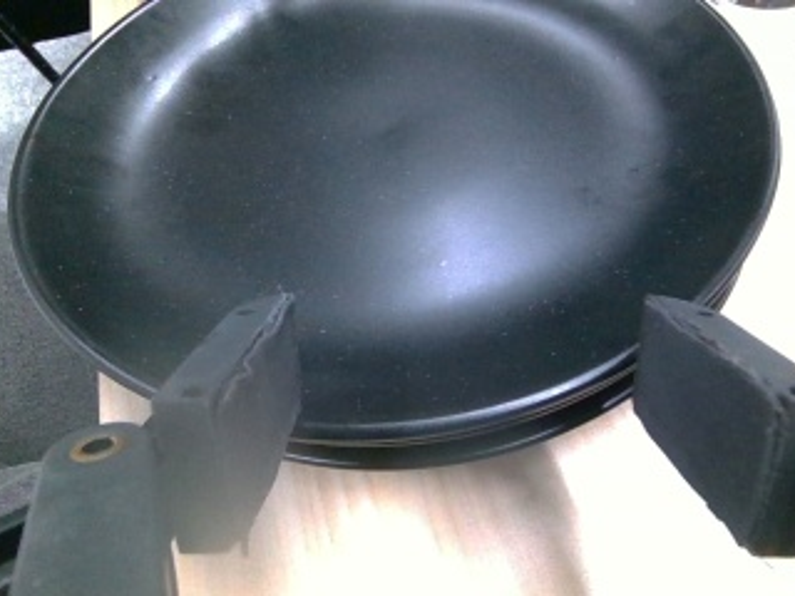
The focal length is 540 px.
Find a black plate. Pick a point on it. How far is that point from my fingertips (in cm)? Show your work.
Where the fingertips would meet: at (461, 328), depth ≈ 11.2 cm
Black plate: at (468, 167), depth ≈ 18.2 cm
Ahead = object depth - fingertip depth = 18.2 - 11.2 = 7.0 cm
Right of the fingertips ≈ 0.8 cm
Down from the fingertips ≈ -5.0 cm
Total distance = √(ahead² + right² + down²) = √(7.0² + 0.8² + (-5.0)²) = 8.6 cm
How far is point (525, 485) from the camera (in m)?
0.139
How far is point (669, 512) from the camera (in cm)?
13.3
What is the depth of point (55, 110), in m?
0.179
